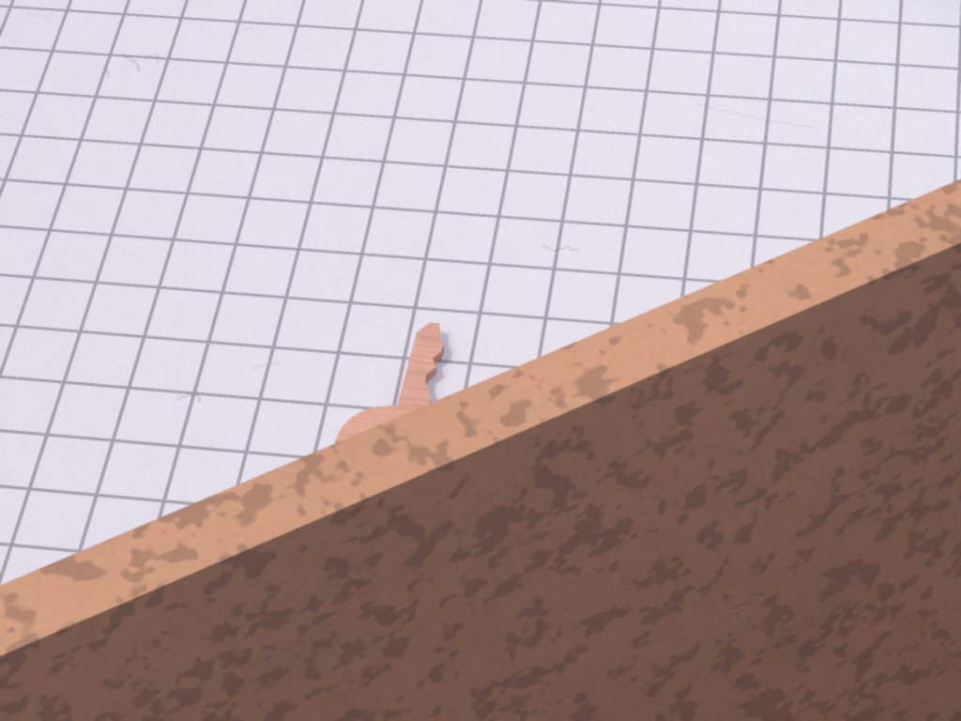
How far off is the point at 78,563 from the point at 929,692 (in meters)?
0.123

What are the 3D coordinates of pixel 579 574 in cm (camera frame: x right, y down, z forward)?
(1.0, 2.1, 24.8)

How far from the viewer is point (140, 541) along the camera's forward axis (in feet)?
0.724

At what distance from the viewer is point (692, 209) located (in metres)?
0.542

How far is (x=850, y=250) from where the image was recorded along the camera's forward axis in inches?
9.38

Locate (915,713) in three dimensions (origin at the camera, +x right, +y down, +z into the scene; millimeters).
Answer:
(52, 42, 305)

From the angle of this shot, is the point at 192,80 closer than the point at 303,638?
No

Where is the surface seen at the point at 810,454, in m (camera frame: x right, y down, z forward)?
(0.033, 0.009, 0.252)

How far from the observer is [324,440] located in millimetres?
507

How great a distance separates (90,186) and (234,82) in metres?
0.043

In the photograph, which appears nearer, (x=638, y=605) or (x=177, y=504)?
(x=638, y=605)

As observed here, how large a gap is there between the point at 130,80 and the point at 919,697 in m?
0.322

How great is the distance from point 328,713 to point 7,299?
30.8cm

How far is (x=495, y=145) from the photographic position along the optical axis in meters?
0.558

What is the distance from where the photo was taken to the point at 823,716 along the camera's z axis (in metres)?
0.294

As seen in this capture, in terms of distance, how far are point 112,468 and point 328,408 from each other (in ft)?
0.147

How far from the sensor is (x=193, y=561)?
219 millimetres

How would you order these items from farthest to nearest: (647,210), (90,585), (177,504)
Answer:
(647,210) > (177,504) > (90,585)

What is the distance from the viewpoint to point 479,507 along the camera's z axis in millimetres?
232

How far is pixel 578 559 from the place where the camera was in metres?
0.246

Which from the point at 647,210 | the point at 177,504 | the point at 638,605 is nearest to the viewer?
the point at 638,605

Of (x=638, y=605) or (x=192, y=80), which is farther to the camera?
(x=192, y=80)
